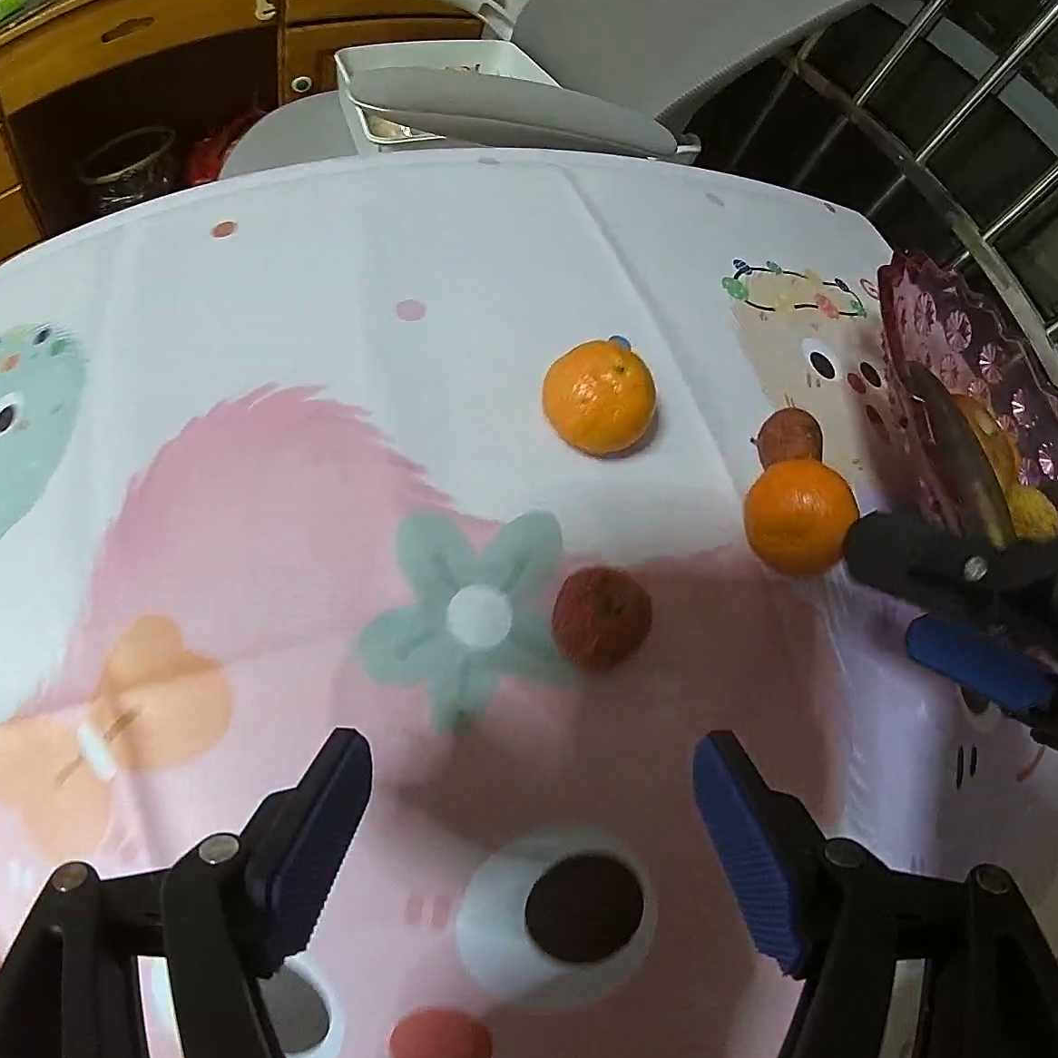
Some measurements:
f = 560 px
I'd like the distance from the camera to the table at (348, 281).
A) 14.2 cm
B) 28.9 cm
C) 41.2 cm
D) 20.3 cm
D
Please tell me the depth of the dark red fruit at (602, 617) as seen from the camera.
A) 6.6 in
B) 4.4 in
A
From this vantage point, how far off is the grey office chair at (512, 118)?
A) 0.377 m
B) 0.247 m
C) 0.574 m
B
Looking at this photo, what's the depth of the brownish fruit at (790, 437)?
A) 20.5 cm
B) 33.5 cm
A
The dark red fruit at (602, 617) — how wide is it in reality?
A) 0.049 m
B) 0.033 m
B
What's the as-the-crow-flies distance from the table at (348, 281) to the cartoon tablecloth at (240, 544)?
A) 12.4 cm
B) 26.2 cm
A
